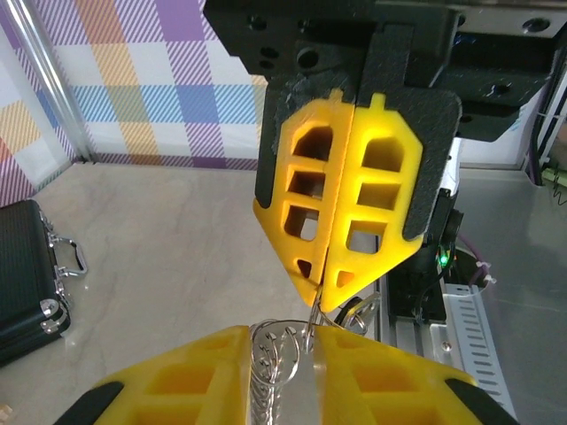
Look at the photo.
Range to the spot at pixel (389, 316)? 453 mm.
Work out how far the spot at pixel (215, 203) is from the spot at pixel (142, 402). 631 mm.
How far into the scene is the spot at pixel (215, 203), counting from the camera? 680 mm.
